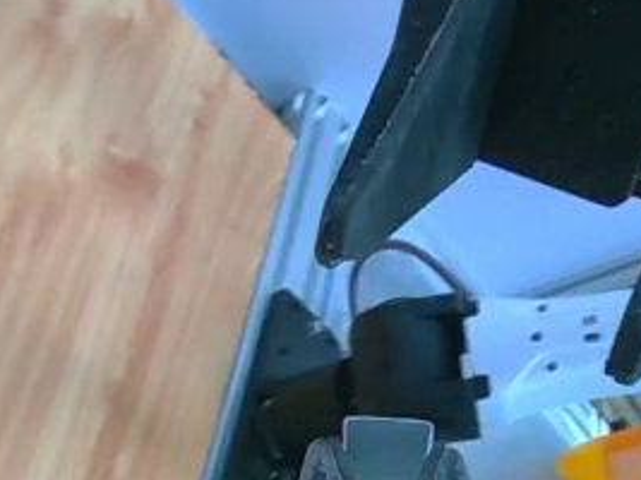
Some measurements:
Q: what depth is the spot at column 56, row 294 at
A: about 54.9 centimetres
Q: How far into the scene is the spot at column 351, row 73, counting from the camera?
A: about 84.5 centimetres
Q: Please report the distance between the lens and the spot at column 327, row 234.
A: about 18.5 centimetres
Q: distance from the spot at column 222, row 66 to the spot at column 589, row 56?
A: about 54.9 centimetres
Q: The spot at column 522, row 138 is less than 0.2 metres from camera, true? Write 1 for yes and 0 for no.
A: 0
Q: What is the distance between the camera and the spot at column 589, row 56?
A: about 23.0 centimetres
